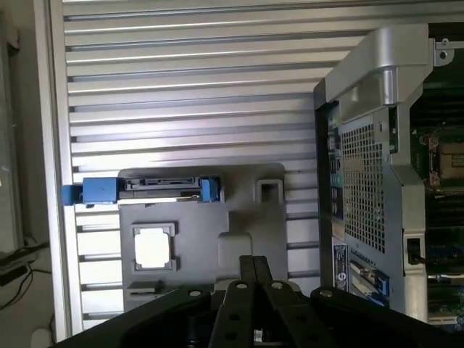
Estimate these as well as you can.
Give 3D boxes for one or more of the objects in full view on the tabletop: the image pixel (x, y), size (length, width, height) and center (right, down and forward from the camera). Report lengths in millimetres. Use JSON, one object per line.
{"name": "silver computer case", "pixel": [369, 96], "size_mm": [212, 52, 166], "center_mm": [122, -1, 290]}

